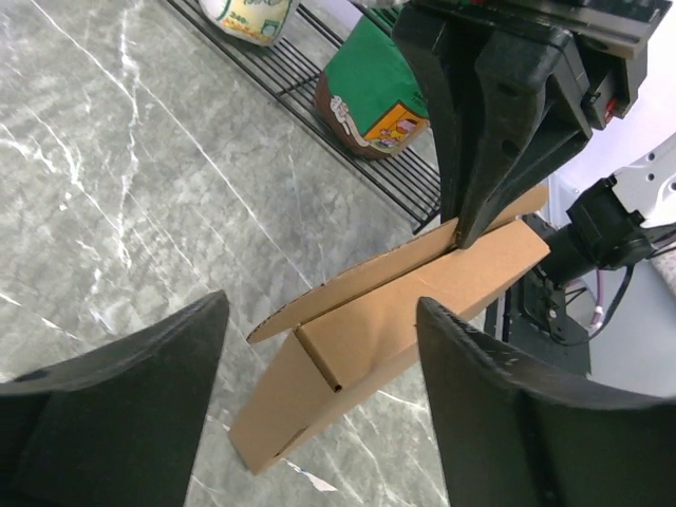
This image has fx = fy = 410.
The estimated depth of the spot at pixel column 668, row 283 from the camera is 28.3 inches.
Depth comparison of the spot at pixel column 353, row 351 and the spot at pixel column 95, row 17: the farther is the spot at pixel column 95, row 17.
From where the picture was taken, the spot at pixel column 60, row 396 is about 2.5 inches away.
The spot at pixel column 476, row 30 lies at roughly 5.3 inches from the camera.
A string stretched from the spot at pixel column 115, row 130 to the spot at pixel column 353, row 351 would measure 11.5 inches.
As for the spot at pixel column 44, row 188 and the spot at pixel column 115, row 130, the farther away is the spot at pixel column 115, row 130.
